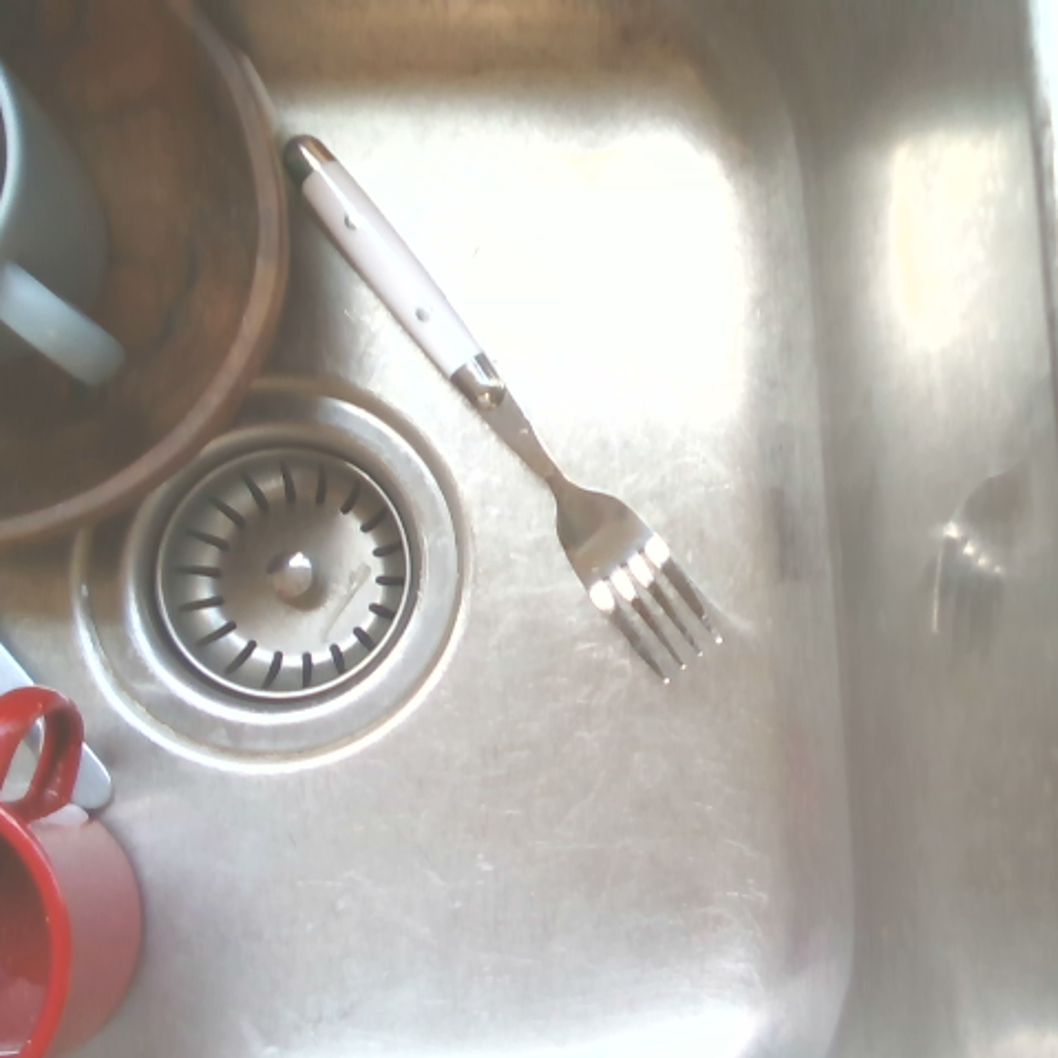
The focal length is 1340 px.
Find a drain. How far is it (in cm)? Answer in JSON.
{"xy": [283, 570], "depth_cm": 41.9}
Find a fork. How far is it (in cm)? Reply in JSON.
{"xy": [632, 577], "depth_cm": 40.7}
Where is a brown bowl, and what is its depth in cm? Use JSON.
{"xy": [14, 456], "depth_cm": 40.1}
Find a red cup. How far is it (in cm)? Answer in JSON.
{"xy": [18, 897], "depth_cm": 36.6}
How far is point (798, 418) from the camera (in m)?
0.405
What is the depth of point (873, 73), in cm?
32.6
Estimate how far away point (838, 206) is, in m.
0.367
